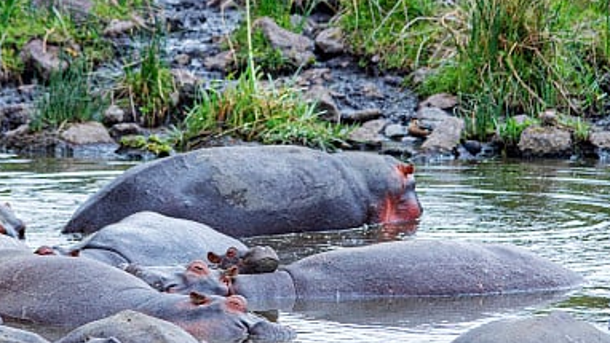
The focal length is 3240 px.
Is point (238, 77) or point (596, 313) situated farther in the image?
point (238, 77)

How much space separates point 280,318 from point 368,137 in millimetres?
11018

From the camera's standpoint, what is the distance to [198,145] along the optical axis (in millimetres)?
24160

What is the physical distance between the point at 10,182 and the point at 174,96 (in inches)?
207

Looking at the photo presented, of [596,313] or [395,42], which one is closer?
[596,313]

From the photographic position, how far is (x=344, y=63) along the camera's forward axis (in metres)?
28.5

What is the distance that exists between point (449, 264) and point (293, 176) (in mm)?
3691

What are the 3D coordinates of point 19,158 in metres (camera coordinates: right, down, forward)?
(-2.16, -0.10, 24.50)

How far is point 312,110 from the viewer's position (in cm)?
2519

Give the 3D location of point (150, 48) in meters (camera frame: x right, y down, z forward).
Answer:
(-1.27, -1.01, 26.60)

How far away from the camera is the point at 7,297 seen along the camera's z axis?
13.2 meters

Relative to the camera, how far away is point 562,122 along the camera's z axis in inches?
997

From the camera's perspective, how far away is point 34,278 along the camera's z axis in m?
13.2

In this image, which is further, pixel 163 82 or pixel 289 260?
pixel 163 82

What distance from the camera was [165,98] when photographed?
2649 centimetres

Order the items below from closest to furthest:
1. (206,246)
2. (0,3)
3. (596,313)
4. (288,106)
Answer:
(596,313), (206,246), (288,106), (0,3)

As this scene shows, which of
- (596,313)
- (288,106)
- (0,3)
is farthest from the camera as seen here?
(0,3)

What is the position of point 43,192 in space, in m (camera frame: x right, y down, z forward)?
(-1.65, 0.13, 20.42)

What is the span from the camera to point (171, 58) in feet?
94.3

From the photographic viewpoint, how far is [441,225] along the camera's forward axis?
58.4 feet

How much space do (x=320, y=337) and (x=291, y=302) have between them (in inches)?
61.3

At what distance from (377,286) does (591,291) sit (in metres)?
0.95

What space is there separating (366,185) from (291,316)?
5.15 meters
